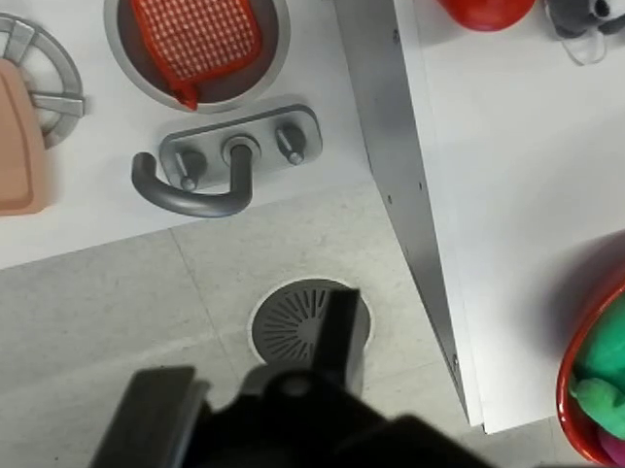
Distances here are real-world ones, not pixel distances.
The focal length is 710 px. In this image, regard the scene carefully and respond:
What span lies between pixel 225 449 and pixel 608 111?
0.30 metres

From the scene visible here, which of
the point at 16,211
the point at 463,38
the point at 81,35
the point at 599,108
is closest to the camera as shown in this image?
the point at 463,38

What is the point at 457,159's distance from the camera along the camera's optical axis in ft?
1.13

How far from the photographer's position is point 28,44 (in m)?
0.67

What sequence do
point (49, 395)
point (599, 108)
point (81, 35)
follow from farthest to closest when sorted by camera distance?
point (49, 395) → point (81, 35) → point (599, 108)

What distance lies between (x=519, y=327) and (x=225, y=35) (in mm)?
452

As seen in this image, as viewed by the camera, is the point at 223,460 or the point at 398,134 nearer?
the point at 223,460

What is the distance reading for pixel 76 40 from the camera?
676 mm

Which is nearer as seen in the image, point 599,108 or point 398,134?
point 599,108

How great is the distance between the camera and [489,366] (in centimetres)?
40.6

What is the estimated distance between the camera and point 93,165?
0.73m

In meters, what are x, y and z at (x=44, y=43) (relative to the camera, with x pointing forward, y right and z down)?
(0.671, -0.229, -0.167)

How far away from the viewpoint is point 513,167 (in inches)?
13.81

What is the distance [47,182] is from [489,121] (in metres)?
0.52

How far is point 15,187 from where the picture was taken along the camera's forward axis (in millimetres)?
707

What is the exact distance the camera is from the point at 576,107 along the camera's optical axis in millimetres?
338

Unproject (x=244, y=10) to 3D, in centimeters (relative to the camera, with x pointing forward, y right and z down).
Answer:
(70.8, -6.3, -21.6)

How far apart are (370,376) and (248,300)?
313mm

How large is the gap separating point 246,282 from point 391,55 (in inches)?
39.35

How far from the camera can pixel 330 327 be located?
137 millimetres

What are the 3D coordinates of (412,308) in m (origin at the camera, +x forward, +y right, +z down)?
(1.403, 0.200, 0.148)

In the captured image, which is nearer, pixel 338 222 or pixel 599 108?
pixel 599 108

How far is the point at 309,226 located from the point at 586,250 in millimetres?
929
